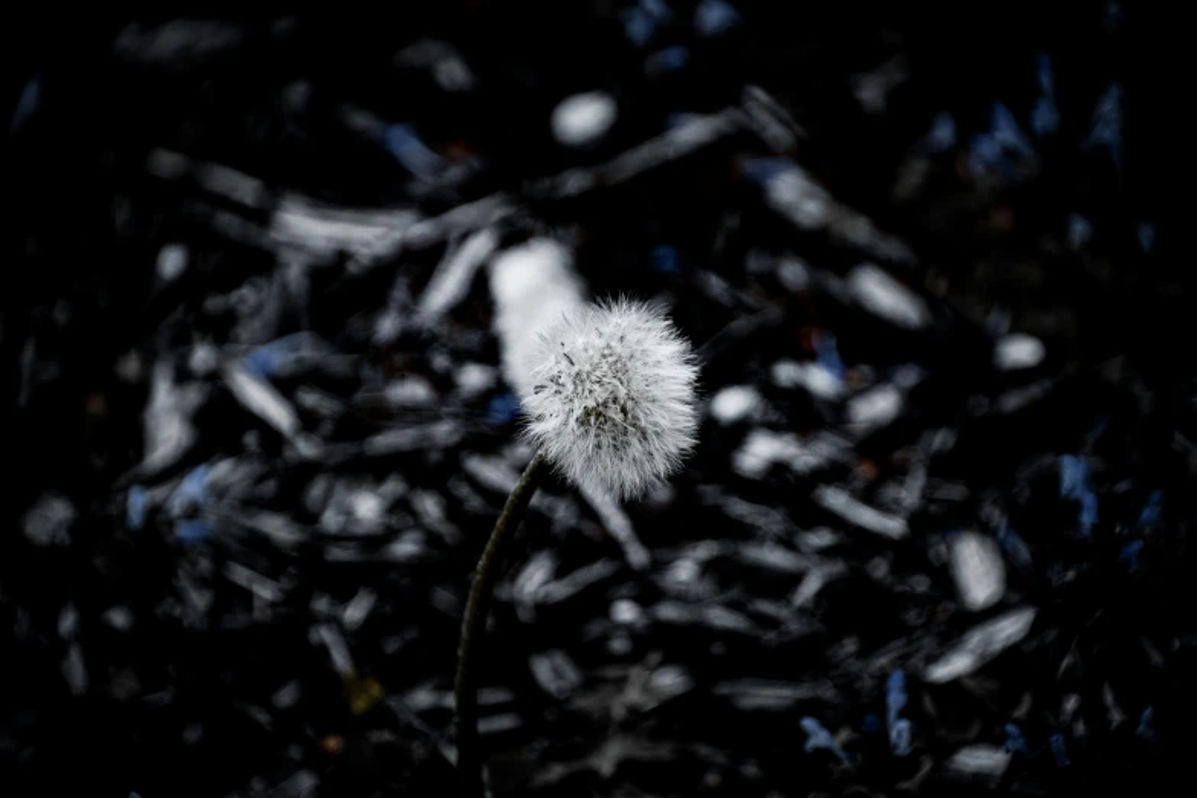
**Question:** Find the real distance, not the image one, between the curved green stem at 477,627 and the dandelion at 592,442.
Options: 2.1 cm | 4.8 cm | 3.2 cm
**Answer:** 4.8 cm

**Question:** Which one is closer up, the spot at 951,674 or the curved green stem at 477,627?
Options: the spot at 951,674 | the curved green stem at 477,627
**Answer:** the curved green stem at 477,627

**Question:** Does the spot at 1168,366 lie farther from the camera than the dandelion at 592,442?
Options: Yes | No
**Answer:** Yes

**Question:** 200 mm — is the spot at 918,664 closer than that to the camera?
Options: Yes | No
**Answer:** No

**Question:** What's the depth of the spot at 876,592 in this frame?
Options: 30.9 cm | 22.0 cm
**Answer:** 30.9 cm

